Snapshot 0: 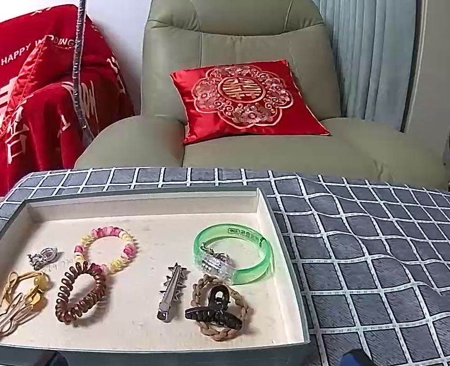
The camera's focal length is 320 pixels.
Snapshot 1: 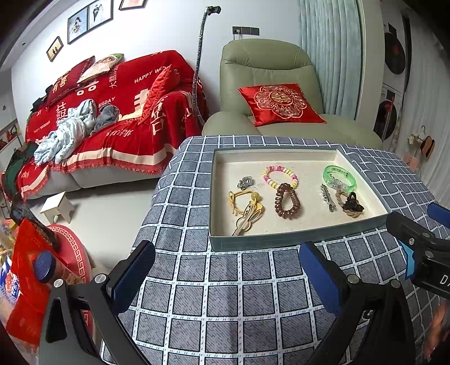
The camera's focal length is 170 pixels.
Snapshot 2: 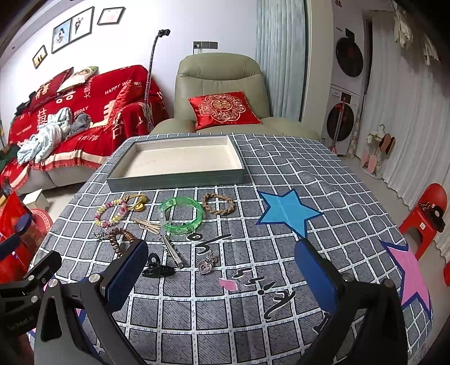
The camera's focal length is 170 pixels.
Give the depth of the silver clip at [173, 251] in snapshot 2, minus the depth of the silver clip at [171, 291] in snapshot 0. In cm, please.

-3.6 centimetres

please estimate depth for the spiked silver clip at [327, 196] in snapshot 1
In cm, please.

26.0 centimetres

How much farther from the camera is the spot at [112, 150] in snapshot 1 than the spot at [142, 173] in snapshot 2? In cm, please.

44.3 centimetres

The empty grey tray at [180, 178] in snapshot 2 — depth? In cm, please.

32.6 centimetres

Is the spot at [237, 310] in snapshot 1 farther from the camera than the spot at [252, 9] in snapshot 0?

no

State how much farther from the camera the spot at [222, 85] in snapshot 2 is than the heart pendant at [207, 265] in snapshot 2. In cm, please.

98.7 centimetres

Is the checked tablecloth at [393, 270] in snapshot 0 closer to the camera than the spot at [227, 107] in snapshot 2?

yes

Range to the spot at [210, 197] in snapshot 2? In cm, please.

32.0 centimetres

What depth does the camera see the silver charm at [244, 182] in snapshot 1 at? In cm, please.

29.7 centimetres

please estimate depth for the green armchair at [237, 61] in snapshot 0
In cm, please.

115.8 centimetres

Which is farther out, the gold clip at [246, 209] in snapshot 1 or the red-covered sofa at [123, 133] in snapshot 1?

the red-covered sofa

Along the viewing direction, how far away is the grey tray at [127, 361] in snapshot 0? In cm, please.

17.7 centimetres

